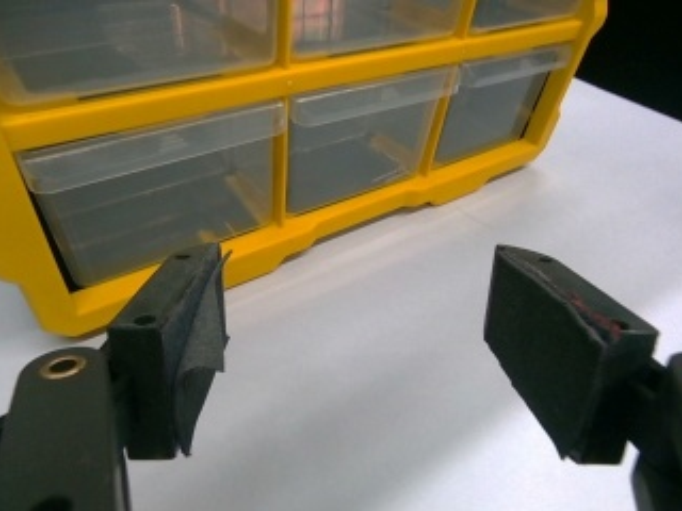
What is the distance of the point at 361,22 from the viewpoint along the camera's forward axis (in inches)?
9.17

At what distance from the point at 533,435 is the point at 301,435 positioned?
0.111 meters

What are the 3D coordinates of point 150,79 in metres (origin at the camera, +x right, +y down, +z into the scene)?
(-0.078, -0.072, 0.184)

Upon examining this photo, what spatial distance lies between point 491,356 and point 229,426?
144mm

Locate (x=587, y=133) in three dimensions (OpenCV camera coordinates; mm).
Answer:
(250, -125, 486)

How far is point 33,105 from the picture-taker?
16.3 cm

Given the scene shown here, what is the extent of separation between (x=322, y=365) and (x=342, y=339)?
0.067 feet

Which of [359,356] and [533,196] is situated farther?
[533,196]

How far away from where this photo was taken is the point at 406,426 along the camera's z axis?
0.221m

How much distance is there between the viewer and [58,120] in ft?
0.544

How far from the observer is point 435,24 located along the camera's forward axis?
263mm

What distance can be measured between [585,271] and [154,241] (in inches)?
10.89

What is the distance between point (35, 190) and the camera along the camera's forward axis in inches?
6.81

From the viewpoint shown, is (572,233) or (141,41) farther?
(572,233)

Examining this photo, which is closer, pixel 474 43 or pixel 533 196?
pixel 474 43

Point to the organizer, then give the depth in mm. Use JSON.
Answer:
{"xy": [124, 113], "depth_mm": 180}

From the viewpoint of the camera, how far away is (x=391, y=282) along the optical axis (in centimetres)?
29.2

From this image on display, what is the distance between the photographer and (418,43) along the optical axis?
264 millimetres
